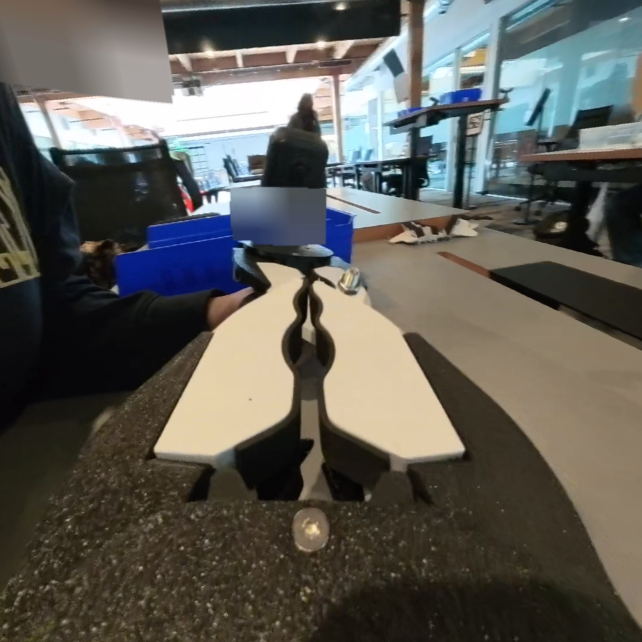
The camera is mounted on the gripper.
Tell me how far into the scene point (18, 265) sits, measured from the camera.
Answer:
232 millimeters, roughly.
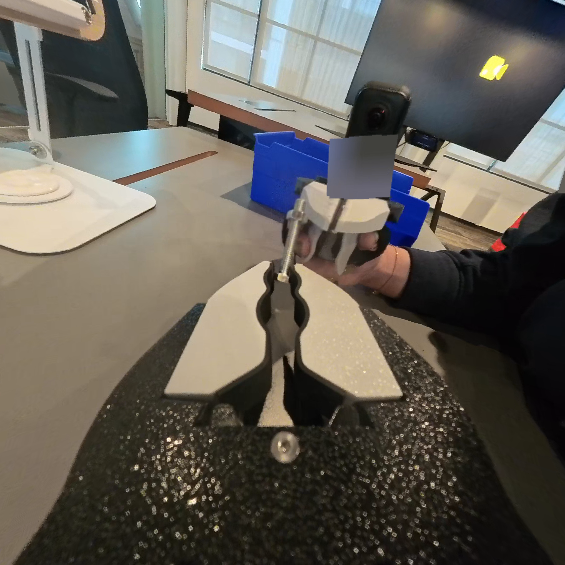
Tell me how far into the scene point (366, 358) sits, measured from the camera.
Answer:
74 millimeters, roughly.
